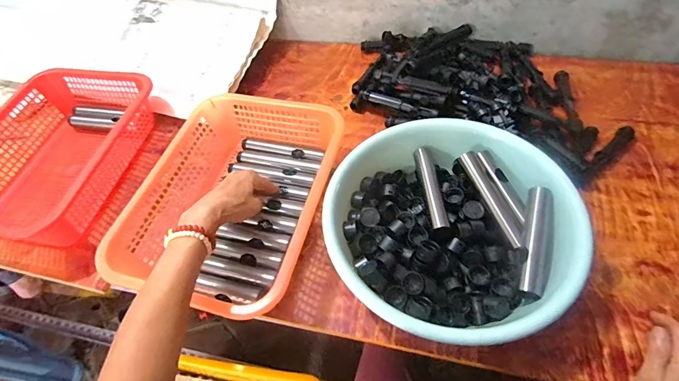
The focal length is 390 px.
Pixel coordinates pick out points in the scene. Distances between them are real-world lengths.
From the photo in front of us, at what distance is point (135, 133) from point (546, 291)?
675 millimetres

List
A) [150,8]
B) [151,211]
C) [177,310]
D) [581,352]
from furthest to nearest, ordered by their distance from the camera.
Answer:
[150,8] → [151,211] → [581,352] → [177,310]

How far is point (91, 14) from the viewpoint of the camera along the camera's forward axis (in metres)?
0.835

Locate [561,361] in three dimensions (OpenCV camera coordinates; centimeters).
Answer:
(25.7, 20.0, 45.5)

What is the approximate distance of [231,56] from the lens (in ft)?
2.421

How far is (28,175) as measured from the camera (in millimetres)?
649

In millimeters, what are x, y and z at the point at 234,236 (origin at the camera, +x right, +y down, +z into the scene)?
(-143, 63, 527)

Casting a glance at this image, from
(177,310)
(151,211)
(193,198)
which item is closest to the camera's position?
(177,310)

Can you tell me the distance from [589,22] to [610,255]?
0.449 metres

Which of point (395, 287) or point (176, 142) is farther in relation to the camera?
point (176, 142)

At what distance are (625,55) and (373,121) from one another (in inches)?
19.64

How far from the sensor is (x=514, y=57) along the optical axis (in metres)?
0.737

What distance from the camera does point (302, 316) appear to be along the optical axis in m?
0.508

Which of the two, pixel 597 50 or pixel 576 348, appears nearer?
pixel 576 348

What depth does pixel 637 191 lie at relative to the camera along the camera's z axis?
56.8 cm

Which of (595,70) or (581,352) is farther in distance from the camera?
(595,70)

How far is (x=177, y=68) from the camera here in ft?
2.441

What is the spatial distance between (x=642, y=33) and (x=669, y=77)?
0.092 m

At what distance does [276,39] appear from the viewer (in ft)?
2.852

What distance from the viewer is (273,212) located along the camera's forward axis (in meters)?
0.545

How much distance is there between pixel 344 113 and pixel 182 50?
34.6 cm

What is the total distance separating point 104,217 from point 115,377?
1.293ft

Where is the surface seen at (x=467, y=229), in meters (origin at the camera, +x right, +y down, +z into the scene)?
(0.160, 0.049, 0.490)
